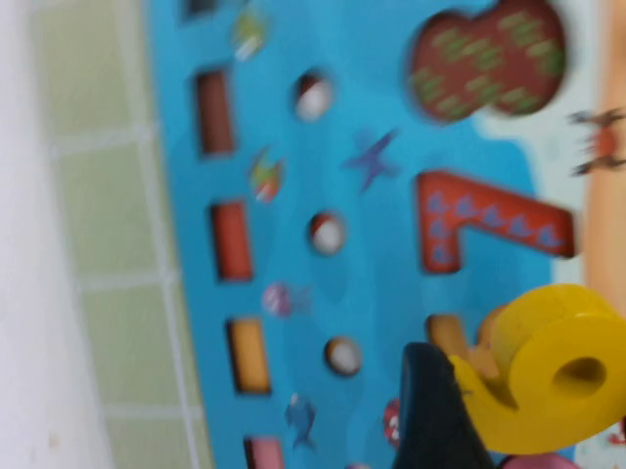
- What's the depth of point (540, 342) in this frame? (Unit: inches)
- 4.3 inches or so.
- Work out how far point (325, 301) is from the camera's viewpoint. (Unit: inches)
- Roughly 7.1 inches from the viewpoint.
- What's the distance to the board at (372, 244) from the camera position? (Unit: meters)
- The depth is 0.171 meters.
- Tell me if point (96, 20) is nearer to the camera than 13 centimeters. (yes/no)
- No.
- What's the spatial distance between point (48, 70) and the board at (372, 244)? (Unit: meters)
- My estimate is 0.142 meters.
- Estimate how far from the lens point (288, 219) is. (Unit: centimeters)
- Around 18.2 centimeters.
